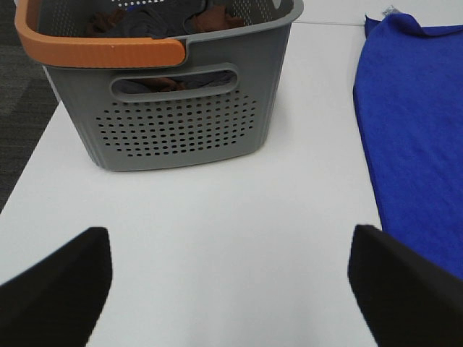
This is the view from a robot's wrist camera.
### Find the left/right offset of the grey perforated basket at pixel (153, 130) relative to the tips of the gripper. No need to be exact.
Left by 3 inches

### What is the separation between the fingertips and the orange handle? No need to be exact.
Roughly 10 inches

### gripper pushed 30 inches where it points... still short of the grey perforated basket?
No

